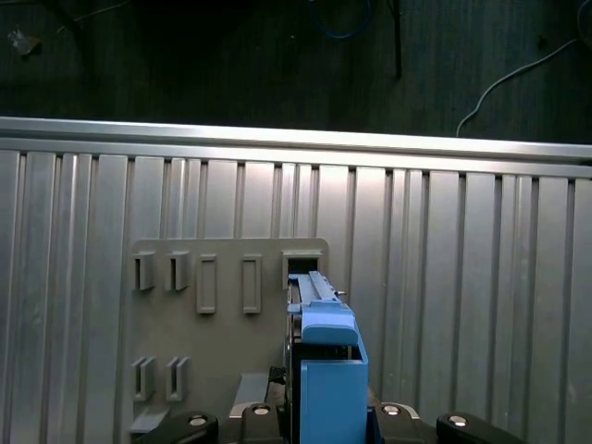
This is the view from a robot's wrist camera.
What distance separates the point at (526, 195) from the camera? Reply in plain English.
The point at (526, 195) has a depth from the camera of 39.1 cm.
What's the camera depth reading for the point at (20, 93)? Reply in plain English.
The distance between the lens and the point at (20, 93) is 124.7 cm.
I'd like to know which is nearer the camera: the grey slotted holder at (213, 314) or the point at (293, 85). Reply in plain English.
Comparing the grey slotted holder at (213, 314) with the point at (293, 85), the nearer to the camera is the grey slotted holder at (213, 314).
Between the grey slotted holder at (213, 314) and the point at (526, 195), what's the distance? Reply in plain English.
Going straight from the grey slotted holder at (213, 314) to the point at (526, 195) covers 35.9 cm.
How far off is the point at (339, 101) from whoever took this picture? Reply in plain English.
The distance from the camera to the point at (339, 101) is 123.3 cm.
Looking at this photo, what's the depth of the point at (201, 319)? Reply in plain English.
Measured from the camera, the point at (201, 319) is 38.4 cm away.
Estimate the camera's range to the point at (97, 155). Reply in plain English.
Measured from the camera, the point at (97, 155) is 39.5 cm away.
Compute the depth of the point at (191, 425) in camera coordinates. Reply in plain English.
Measured from the camera, the point at (191, 425) is 9.8 cm away.
